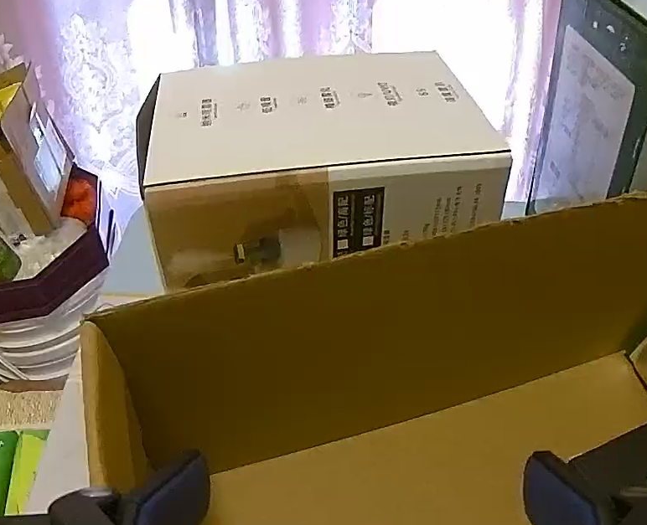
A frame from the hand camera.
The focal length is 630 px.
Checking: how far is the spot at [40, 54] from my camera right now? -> around 48.6 inches
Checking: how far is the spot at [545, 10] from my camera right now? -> around 47.4 inches
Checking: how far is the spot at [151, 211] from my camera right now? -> around 11.2 inches
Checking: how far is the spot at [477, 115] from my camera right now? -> around 12.9 inches
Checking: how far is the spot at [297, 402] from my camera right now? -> around 11.5 inches
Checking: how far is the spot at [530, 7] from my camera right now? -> around 47.3 inches
